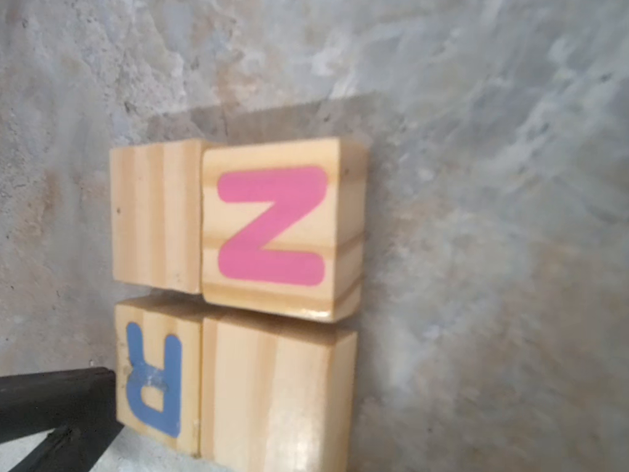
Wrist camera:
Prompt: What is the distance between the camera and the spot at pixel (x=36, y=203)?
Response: roughly 13.7 cm

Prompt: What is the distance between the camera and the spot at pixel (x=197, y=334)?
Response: roughly 8.5 cm

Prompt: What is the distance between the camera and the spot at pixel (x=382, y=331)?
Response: roughly 8.3 cm

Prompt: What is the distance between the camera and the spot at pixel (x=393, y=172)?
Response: roughly 8.2 cm

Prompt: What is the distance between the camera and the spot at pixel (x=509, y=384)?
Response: roughly 7.3 cm

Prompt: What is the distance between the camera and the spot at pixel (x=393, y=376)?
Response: roughly 8.2 cm

